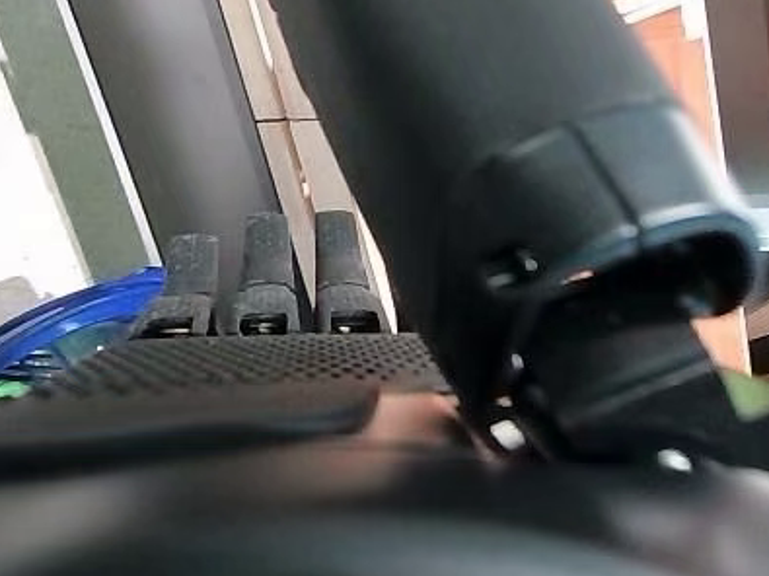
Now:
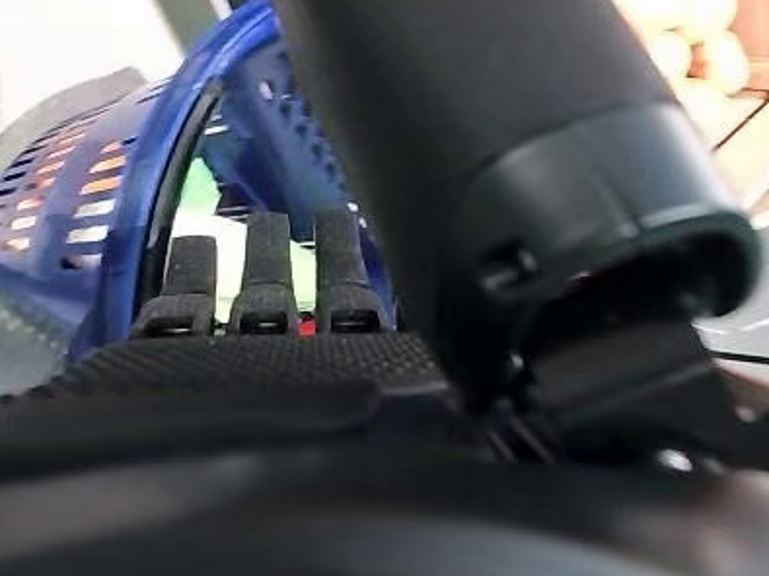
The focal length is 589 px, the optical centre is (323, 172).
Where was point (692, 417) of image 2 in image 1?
on the gripper
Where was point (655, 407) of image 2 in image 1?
on the gripper
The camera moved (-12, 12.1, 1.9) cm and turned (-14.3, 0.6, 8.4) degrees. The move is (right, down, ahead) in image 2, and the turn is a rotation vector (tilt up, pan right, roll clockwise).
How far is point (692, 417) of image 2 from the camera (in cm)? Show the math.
In image 1: it moves with the camera, so can't triangulate
Depth ≈ 5.7 cm
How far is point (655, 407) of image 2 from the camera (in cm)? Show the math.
In image 1: it moves with the camera, so can't triangulate
Depth ≈ 5.7 cm
